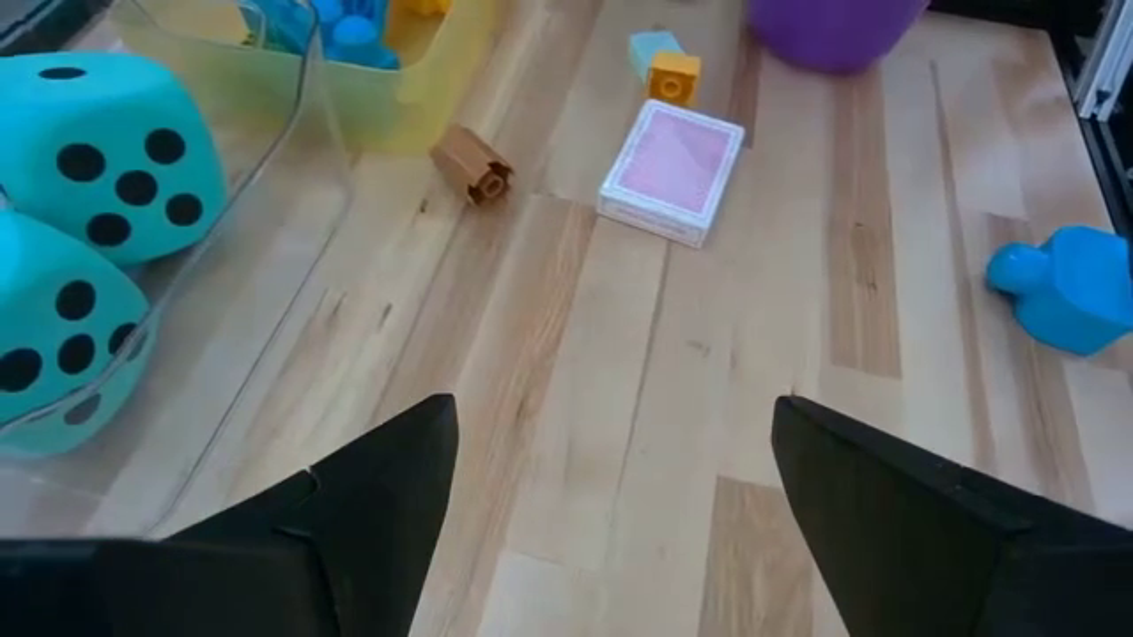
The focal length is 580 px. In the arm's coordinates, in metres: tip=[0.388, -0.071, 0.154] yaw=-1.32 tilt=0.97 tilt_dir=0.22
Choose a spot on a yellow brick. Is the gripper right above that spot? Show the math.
Yellow brick: pixel (675, 69)
Going straight down, the gripper lands at: (578, 589)
Error right in the picture ≈ 0.061 m
Error up in the picture ≈ 0.303 m
Picture right, in the arm's axes = (cos(yaw), sin(yaw)) = (cos(-1.32), sin(-1.32)) = (0.248, -0.969)
Picture up, in the arm's axes = (-sin(yaw), cos(yaw)) = (0.969, 0.248)
Move = error right · picture right + error up · picture up = 0.061 · (0.248, -0.969) + 0.303 · (0.969, 0.248) = (0.309, 0.016) m
New position = tip + move = (0.388, -0.071) + (0.309, 0.016) = (0.697, -0.055) m
Length of the move = √(0.309² + 0.016²) = 0.309 m
Lined up (within 0.02 m)? 0.309 ≥ 0.02, so no
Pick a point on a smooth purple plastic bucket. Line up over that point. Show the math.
Smooth purple plastic bucket: pixel (832, 36)
Going straight down, the gripper lands at: (578, 589)
Error right in the picture ≈ 0.173 m
Error up in the picture ≈ 0.342 m
Picture right, in the arm's axes = (cos(yaw), sin(yaw)) = (cos(-1.32), sin(-1.32)) = (0.248, -0.969)
Picture up, in the arm's axes = (-sin(yaw), cos(yaw)) = (0.969, 0.248)
Move = error right · picture right + error up · picture up = 0.173 · (0.248, -0.969) + 0.342 · (0.969, 0.248) = (0.374, -0.083) m
New position = tip + move = (0.388, -0.071) + (0.374, -0.083) = (0.762, -0.154) m
Length of the move = √(0.374² + (-0.083)²) = 0.383 m
Lined up before moving (within 0.02 m)? 0.383 ≥ 0.02, so no
